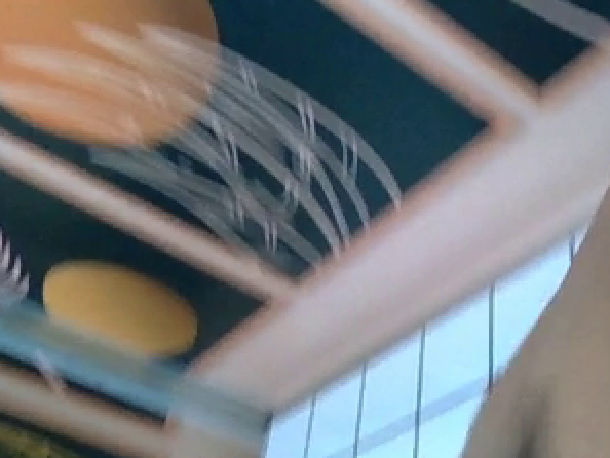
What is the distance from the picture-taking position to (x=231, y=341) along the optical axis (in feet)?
3.174

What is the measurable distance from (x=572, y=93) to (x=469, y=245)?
0.200m

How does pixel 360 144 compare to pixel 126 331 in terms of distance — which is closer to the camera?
pixel 360 144

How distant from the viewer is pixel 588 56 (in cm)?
58.7

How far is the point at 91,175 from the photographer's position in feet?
2.577

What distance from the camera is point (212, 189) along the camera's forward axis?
772 millimetres

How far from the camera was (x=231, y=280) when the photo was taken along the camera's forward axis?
87.5 cm

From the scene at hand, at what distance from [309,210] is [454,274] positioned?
0.522 feet

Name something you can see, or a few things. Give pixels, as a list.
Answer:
- blurred sheet (582, 415)

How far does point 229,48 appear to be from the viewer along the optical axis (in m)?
0.644

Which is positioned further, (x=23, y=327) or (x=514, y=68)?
(x=23, y=327)

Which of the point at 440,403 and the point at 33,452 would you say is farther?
the point at 33,452

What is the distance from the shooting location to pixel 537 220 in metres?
0.720

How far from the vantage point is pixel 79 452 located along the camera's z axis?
0.958m

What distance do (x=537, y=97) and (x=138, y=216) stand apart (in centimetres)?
40.7

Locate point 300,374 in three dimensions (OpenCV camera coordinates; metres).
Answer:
(-0.003, 0.178, 0.995)

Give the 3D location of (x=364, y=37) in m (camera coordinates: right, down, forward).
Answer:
(0.046, -0.143, 0.613)
